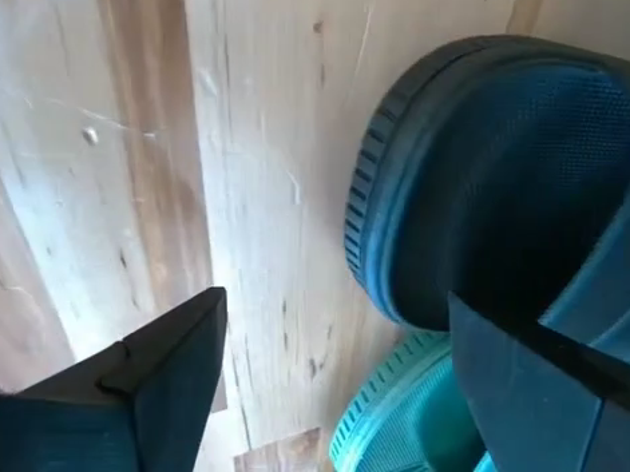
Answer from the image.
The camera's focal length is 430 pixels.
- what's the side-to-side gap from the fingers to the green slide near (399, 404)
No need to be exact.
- Right 3 cm.
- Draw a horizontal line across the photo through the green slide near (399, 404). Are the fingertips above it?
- Yes.
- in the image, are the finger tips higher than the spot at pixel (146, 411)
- Yes.
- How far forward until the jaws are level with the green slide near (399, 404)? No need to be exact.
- About 4 cm.
